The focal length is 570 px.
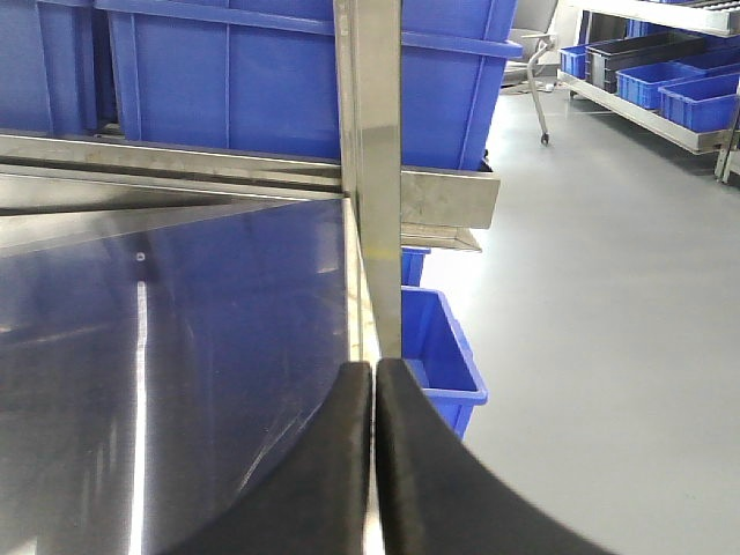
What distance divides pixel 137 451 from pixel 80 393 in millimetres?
69

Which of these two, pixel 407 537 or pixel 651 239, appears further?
pixel 651 239

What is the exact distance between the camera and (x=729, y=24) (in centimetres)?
258.2

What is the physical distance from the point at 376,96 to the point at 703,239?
2.12 m

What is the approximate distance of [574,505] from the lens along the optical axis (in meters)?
1.18

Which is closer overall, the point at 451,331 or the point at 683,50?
the point at 451,331

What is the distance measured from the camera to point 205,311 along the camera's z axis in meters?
0.43

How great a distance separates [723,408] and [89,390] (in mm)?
1524

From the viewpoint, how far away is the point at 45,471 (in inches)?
11.42

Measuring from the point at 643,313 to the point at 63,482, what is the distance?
1.82 m

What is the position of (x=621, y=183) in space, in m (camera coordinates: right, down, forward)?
(1.241, -0.377, 2.832)

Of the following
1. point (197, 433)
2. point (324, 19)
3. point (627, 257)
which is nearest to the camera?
point (197, 433)

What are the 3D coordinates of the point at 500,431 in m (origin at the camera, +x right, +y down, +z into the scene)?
(0.312, 0.411, 1.370)

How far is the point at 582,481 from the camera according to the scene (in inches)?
48.73

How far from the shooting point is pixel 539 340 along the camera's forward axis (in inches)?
66.47

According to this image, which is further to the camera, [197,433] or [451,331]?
[451,331]

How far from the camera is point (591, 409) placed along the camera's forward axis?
1.43 metres

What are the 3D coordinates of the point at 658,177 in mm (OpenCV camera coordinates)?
(1448, -413, 2886)

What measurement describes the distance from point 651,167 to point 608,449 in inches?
84.95

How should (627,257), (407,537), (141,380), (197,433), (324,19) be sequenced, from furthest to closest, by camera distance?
1. (627,257)
2. (324,19)
3. (141,380)
4. (197,433)
5. (407,537)

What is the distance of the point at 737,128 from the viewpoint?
2.73m

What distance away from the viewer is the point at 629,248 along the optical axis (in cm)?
220.4

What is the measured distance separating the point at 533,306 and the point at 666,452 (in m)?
0.63
